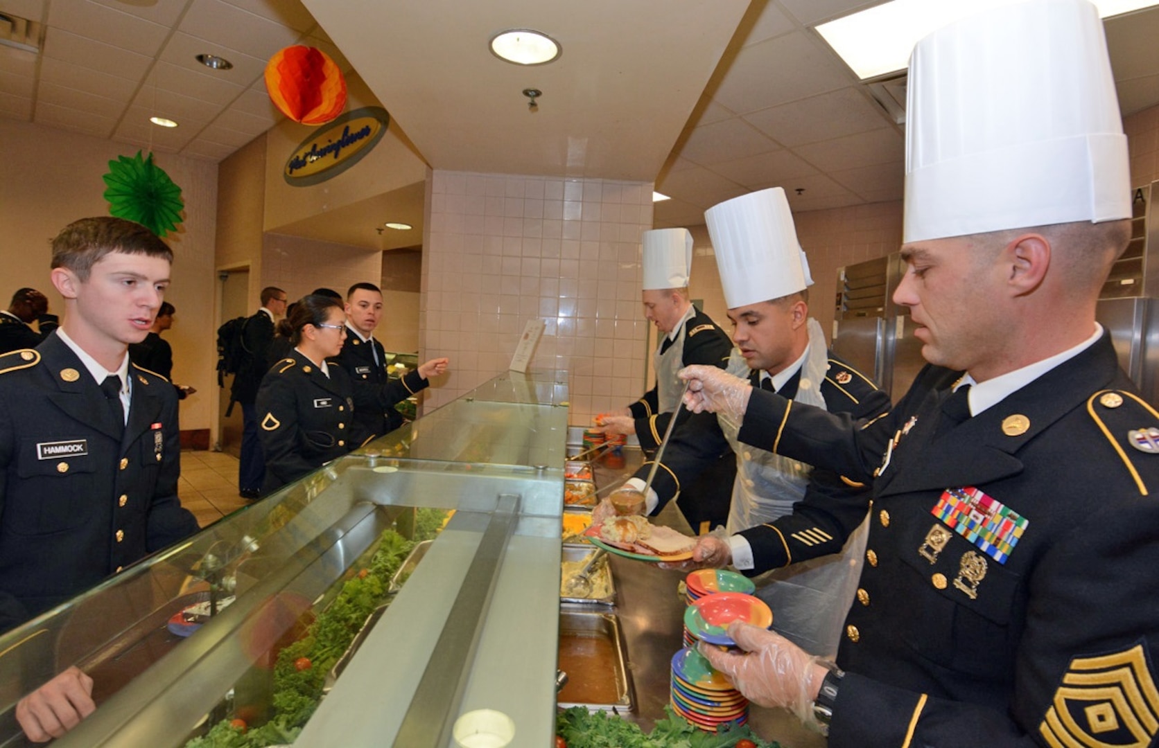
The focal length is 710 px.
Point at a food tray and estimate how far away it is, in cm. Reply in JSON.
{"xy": [599, 670], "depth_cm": 150.1}
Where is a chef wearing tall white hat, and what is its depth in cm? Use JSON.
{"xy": [793, 375], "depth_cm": 173.2}
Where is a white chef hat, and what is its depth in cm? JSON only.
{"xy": [757, 248], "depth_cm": 176.9}
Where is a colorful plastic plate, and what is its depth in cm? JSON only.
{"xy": [629, 553], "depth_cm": 145.6}
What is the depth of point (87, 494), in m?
1.463
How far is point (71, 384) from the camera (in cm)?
146.1
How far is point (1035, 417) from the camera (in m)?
0.894
